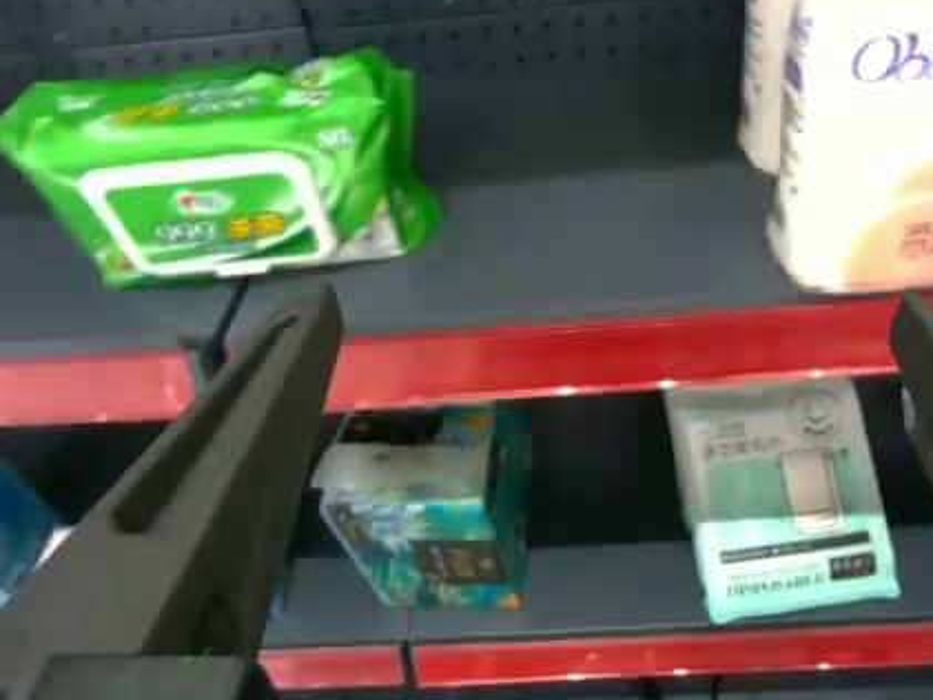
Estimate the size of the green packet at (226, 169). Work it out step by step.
True span ≈ 18.5 cm
Endpoints: (38, 189), (408, 151)
Span in pixels = √((408 − 38)² + (189 − 151)²) = 372 px
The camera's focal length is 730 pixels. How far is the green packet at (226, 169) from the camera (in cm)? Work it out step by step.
Distance = focal length × true span ÷ span in pixels = 730 × 18.5 ÷ 372 = 36.3 cm
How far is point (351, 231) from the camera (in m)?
0.395
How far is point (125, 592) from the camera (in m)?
0.073
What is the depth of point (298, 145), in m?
0.357
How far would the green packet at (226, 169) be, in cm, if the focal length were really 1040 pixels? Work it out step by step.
Distance = focal length × true span ÷ span in pixels = 1040 × 18.5 ÷ 372 = 51.7 cm
